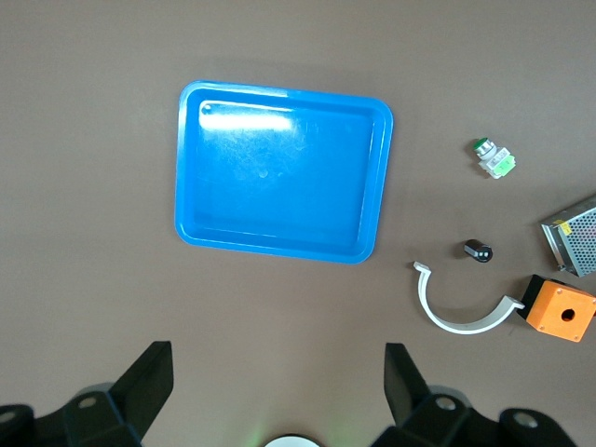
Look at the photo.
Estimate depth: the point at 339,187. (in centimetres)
60.3 centimetres
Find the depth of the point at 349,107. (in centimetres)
55.5 centimetres
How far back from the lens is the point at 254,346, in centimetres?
67.3 centimetres
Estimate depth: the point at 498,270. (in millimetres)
622 millimetres
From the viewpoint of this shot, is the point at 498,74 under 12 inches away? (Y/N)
N
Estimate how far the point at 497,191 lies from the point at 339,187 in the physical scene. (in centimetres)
26.1 centimetres
